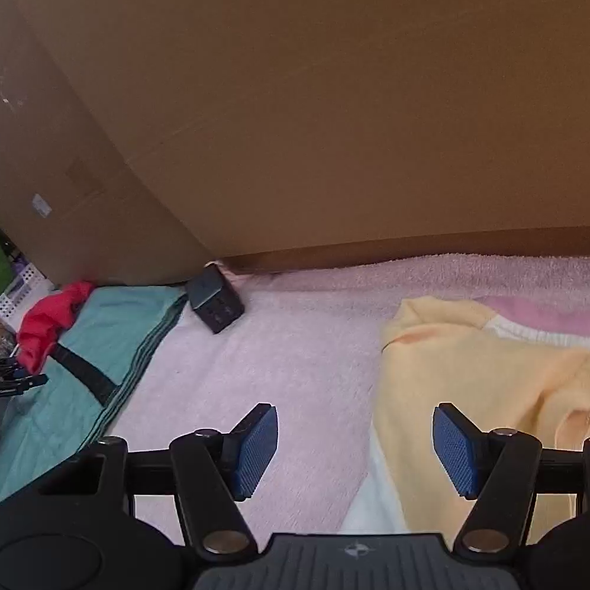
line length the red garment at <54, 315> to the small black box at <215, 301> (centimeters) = 59.2
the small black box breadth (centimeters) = 4.3
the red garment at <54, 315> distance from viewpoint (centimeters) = 74.3
